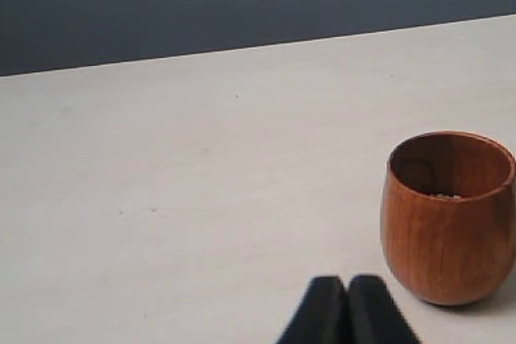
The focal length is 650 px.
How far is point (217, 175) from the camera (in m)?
0.49
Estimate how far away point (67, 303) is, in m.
0.38
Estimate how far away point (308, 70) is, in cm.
64.1
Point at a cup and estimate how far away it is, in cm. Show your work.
Position in the image: (441, 253)
Opposite edges: (450, 132), (450, 305)
Span in the image = 305 − 132 = 173 px
True span ≈ 9.5 cm
Depth = focal length × true span ÷ span in the image = 650 × 9.5 ÷ 173 = 35.7 cm
